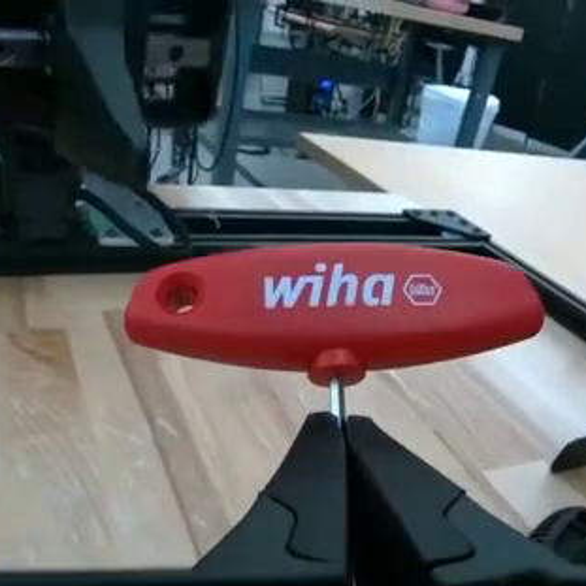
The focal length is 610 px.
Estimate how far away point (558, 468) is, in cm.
31.1
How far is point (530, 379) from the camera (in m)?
0.389
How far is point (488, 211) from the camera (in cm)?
73.5
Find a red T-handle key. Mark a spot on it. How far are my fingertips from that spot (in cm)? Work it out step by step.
Where the fingertips would meet: at (351, 446), depth ≈ 10.9 cm
Red T-handle key: at (336, 309), depth ≈ 10.9 cm
Ahead = object depth − fingertip depth = 10.9 − 10.9 = 0.0 cm
Right of the fingertips ≈ -0.3 cm
Down from the fingertips ≈ -2.4 cm
Straight-line distance = √(ahead² + right² + down²) = √(0.0² + (-0.3)² + (-2.4)²) = 2.4 cm
